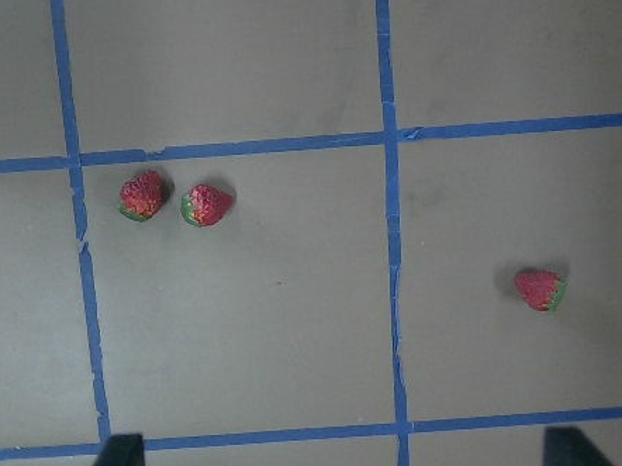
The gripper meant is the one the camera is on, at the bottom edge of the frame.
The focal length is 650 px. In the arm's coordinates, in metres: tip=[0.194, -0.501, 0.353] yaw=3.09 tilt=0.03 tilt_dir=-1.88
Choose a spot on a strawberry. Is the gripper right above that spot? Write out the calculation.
Strawberry: pixel (543, 289)
Where the gripper would land: (307, 248)
Error right in the image ≈ 0.177 m
Error up in the image ≈ -0.031 m
Image right, in the arm's axes = (cos(yaw), sin(yaw)) = (cos(3.09), sin(3.09)) = (-0.999, 0.052)
Image up, in the arm's axes = (-sin(yaw), cos(yaw)) = (-0.052, -0.999)
Move = error right · image right + error up · image up = 0.177 · (-0.999, 0.052) + (-0.031) · (-0.052, -0.999) = (-0.175, 0.040) m
Goal = tip + move = (0.194, -0.501) + (-0.175, 0.040) = (0.019, -0.461) m
Length of the move = √((-0.175)² + 0.040²) = 0.180 m
Lined up (within 0.02 m)? 0.180 ≥ 0.02, so no
